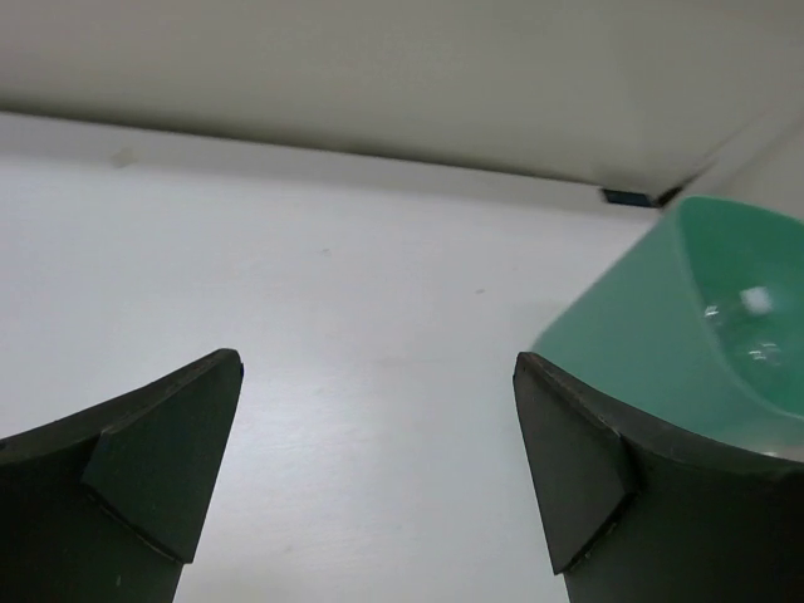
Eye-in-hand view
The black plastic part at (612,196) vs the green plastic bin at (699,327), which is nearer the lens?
the green plastic bin

